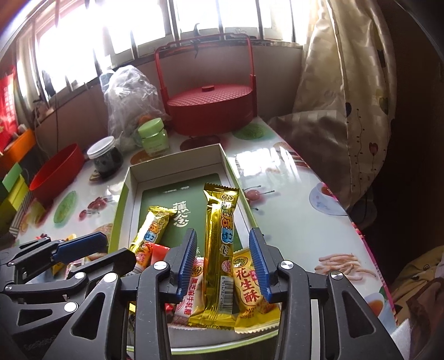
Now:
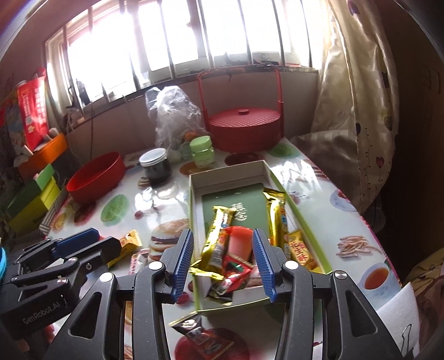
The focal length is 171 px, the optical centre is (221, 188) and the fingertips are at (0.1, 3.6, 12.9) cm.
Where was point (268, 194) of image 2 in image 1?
[209, 194]
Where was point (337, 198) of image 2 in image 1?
[320, 196]
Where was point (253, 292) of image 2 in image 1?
[178, 334]
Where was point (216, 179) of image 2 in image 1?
[160, 170]
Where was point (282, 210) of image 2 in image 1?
[225, 219]
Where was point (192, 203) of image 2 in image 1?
[125, 203]
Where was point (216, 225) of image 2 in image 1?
[139, 235]
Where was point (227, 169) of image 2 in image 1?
[172, 157]
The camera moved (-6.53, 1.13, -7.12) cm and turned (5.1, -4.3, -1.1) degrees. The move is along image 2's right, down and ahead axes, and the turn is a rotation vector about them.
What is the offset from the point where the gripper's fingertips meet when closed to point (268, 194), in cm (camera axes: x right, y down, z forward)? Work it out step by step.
Same point in image 1: (209, 194)
Lens distortion: small
Without the rotation = (209, 194) rotated by (-5.1, 4.3, 1.1) degrees = (222, 209)
Disparity in x = 222 - 268 = -46 px
Pixels from centre = 222 - 221 = 1 px
Depth = (focal length * move right - pixels from centre * move ahead) / disparity = (171 * (-6.53) - 1 * (-7.12)) / (-46) = (-1116.63 - (-7.12)) / (-46) = -1109.51 / (-46) = 24.1 cm
Right of the camera ~ 6.8 cm
Down from the camera ~ 0.9 cm
Offset = (right, down, depth) - fingertips = (6.8, 0.9, 24.1) - (0.1, 3.6, 12.9) = (6.7, -2.7, 11.2) cm
Is that point where the fingertips would close? no
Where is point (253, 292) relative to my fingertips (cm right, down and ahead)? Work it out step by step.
Same point in image 1: (178, 334)
Lens distortion: too large to triangulate
Estimated depth ~ 16.3 cm
Right of the camera ~ 3.5 cm
Down from the camera ~ 11.7 cm
Offset = (right, down, depth) - fingertips = (3.5, 11.7, 16.3) - (0.1, 3.6, 12.9) = (3.4, 8.1, 3.4) cm
Is that point where the fingertips would close? no
